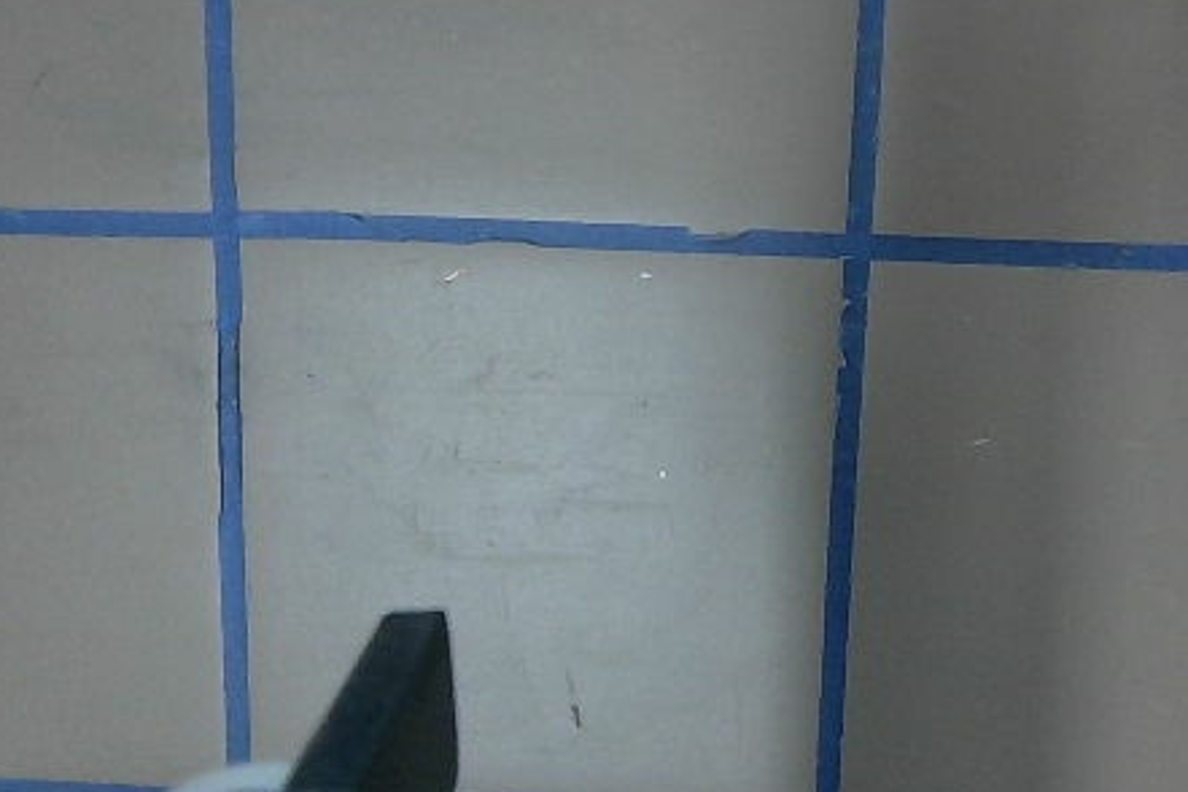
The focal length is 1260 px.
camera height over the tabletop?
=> roughly 47.5 cm
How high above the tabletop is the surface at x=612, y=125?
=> roughly 0.0 cm
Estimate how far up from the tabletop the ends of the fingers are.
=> roughly 32.3 cm
